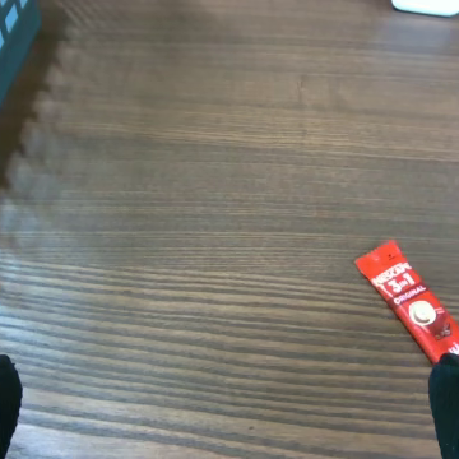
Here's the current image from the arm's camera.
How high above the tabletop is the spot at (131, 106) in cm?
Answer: 0.0
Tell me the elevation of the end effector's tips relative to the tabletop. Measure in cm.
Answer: 15.7
